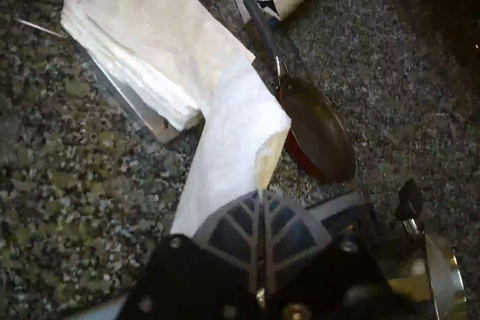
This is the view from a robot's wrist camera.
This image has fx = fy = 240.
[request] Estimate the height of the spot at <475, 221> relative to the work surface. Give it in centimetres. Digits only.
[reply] 18.0
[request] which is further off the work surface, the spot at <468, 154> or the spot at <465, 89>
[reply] spot at <465, 89>
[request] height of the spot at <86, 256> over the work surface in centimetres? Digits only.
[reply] 0.0
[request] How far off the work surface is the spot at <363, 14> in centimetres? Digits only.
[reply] 18.5
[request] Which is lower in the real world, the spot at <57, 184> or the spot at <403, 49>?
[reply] spot at <57, 184>
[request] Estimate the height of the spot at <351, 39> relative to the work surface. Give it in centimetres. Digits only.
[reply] 13.2
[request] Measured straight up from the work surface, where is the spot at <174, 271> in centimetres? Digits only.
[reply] 13.8
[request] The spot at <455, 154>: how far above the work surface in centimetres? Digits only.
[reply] 19.7
